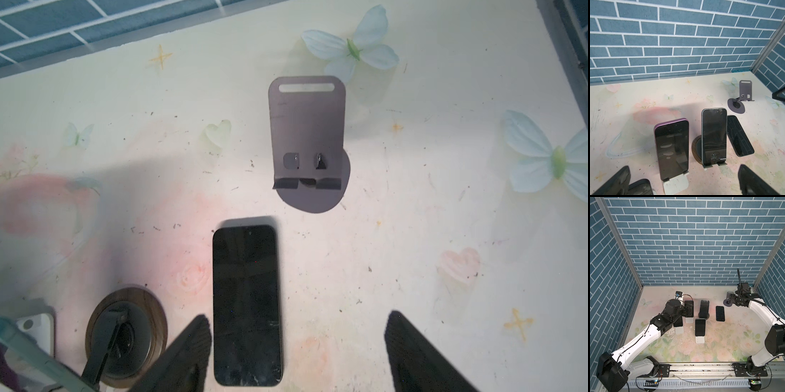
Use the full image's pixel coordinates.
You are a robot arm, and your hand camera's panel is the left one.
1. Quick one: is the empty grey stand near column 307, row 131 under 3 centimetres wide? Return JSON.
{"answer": false}
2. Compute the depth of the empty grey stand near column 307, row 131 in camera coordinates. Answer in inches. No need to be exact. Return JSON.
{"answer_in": 8}
